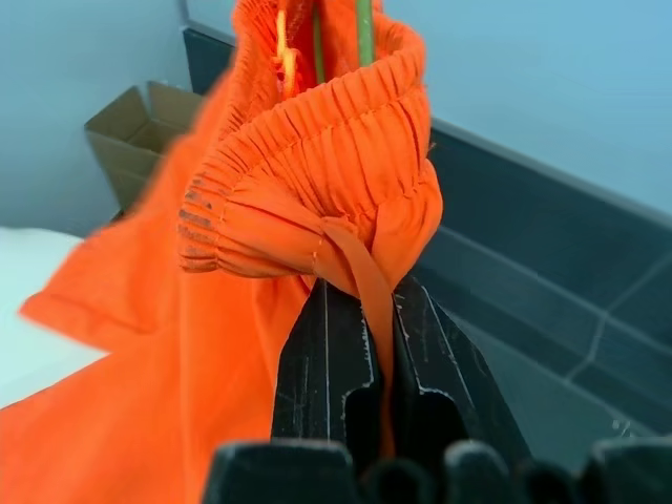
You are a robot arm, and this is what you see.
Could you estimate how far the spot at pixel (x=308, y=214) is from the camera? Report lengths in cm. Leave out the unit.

8

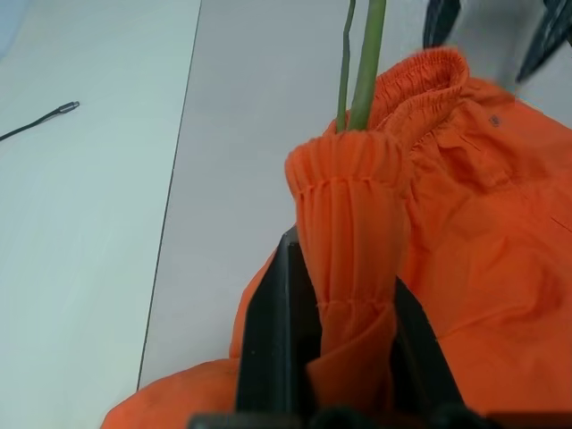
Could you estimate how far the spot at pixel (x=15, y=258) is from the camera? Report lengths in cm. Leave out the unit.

38

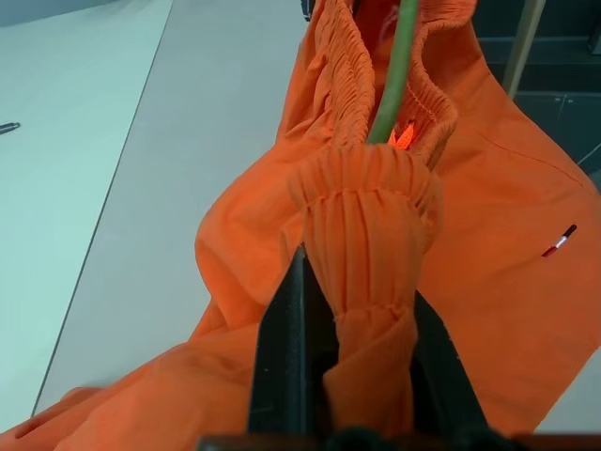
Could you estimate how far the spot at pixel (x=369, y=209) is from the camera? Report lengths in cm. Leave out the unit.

6

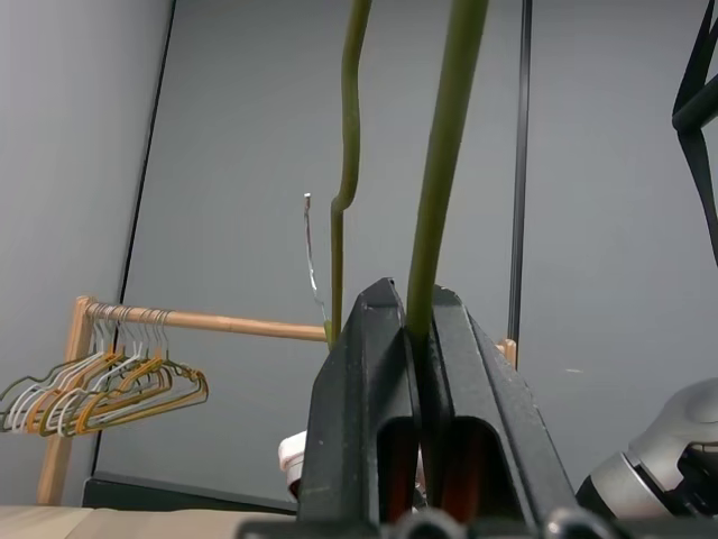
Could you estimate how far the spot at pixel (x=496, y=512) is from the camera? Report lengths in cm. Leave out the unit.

6

